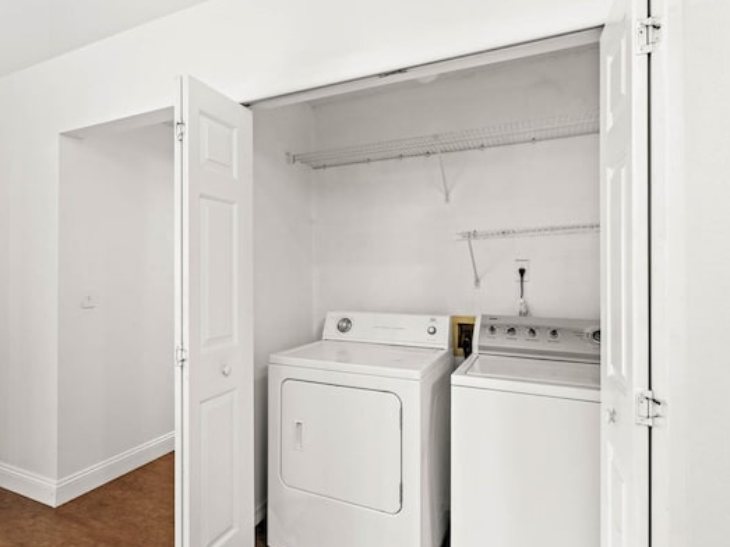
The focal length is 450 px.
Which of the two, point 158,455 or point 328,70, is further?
point 158,455

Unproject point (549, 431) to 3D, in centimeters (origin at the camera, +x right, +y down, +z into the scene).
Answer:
(66, 57, 163)

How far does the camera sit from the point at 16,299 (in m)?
2.53

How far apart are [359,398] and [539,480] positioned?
0.73 meters

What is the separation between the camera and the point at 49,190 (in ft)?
7.89

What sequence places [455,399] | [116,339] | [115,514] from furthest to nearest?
[116,339] > [115,514] > [455,399]

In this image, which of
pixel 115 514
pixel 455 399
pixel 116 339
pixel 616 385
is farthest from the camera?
pixel 116 339

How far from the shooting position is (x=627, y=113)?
1.10 meters

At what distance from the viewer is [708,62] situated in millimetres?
1303

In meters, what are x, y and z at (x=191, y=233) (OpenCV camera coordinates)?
(-0.61, -0.14, 1.55)

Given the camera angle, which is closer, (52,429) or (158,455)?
(52,429)

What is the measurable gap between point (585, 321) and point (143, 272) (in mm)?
2633

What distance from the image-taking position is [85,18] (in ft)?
8.77

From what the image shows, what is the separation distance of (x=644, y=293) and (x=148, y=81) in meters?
2.23

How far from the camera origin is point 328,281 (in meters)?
2.85

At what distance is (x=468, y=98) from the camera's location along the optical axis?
101 inches

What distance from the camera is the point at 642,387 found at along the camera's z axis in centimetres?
103

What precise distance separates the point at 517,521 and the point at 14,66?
12.4 feet

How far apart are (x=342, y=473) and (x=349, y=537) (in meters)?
0.27

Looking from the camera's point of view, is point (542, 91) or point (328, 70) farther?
point (542, 91)

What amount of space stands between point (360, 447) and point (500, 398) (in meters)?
0.61

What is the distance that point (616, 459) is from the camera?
125 centimetres

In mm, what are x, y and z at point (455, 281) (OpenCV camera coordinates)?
(510, 44, 2575)
